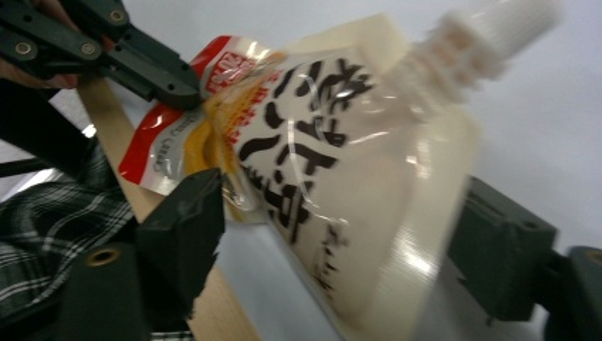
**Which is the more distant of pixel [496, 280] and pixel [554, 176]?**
pixel [554, 176]

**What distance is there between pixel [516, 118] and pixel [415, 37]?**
55 mm

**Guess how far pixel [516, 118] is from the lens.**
110 mm

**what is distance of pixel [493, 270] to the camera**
68 mm

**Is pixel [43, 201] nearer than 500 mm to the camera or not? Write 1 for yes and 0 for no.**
1

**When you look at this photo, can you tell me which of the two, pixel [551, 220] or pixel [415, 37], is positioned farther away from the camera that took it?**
pixel [415, 37]

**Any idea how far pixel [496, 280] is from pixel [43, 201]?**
328 mm

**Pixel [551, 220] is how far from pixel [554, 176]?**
15 mm

